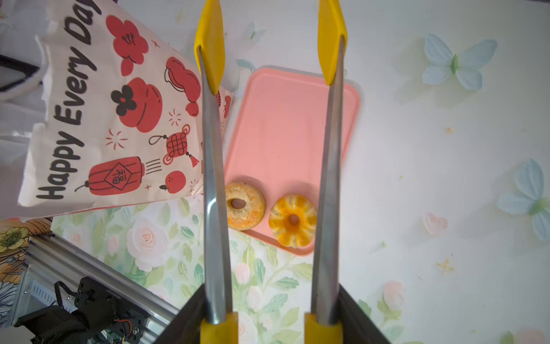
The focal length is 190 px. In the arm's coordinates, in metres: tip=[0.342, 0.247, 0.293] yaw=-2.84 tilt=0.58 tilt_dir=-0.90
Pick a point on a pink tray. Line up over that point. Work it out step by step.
Pink tray: at (276, 148)
Going straight down, the gripper lands at: (302, 223)
Offset right in the picture: about -0.054 m
Offset up in the picture: about 0.127 m
Picture right, in the arm's axes = (cos(yaw), sin(yaw)) = (cos(-2.84), sin(-2.84)) = (-0.955, -0.297)
Picture up, in the arm's axes = (-sin(yaw), cos(yaw)) = (0.297, -0.955)
Move = offset right * picture right + offset up * picture up = -0.054 * (-0.955, -0.297) + 0.127 * (0.297, -0.955) = (0.089, -0.105) m
Target = tip + move = (0.342, 0.247) + (0.089, -0.105) = (0.431, 0.142) m
Distance to move = sqrt(0.089^2 + (-0.105)^2) = 0.138 m
Lined up before moving (within 0.02 m)? 0.138 >= 0.02, so no
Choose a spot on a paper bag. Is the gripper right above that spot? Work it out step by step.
Paper bag: at (115, 148)
Going straight down, the gripper lands at: (302, 223)
Offset right in the picture: about -0.190 m
Offset up in the picture: about 0.089 m
Picture right, in the arm's axes = (cos(yaw), sin(yaw)) = (cos(-2.84), sin(-2.84)) = (-0.955, -0.297)
Picture up, in the arm's axes = (-sin(yaw), cos(yaw)) = (0.297, -0.955)
Move = offset right * picture right + offset up * picture up = -0.190 * (-0.955, -0.297) + 0.089 * (0.297, -0.955) = (0.208, -0.029) m
Target = tip + move = (0.342, 0.247) + (0.208, -0.029) = (0.550, 0.218) m
Distance to move = sqrt(0.208^2 + (-0.029)^2) = 0.210 m
Lined up (within 0.02 m)? 0.210 >= 0.02, so no
